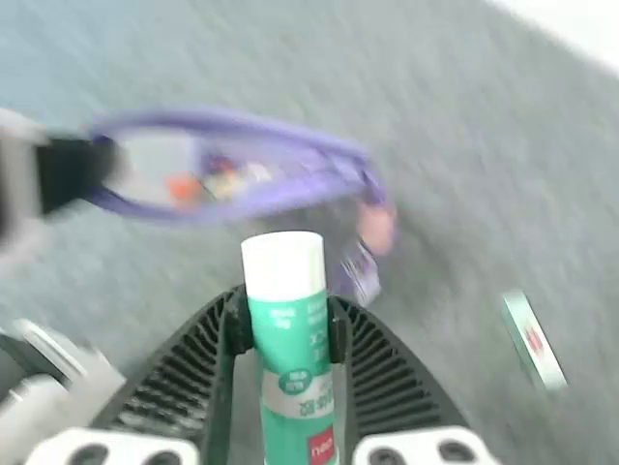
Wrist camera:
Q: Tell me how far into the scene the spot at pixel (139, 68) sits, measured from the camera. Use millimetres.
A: 447 millimetres
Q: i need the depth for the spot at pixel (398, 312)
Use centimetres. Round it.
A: 33 centimetres
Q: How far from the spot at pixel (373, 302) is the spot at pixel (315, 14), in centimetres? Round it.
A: 33 centimetres
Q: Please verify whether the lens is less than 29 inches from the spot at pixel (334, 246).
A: Yep
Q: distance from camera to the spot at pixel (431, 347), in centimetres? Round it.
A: 32 centimetres
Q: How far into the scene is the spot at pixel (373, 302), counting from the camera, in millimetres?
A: 338 millimetres
